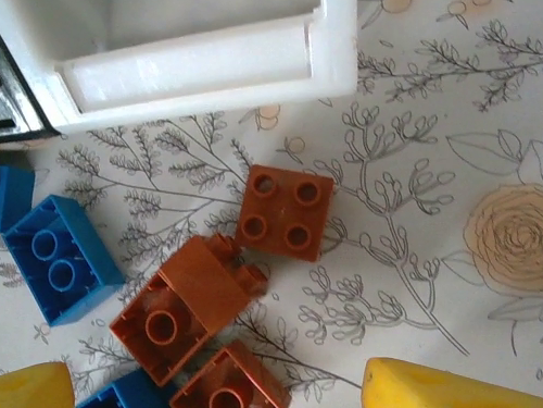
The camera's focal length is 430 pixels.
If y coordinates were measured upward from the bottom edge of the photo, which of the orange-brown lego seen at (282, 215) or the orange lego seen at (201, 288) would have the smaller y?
The orange lego
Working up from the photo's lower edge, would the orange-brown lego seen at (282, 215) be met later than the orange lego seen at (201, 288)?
Yes
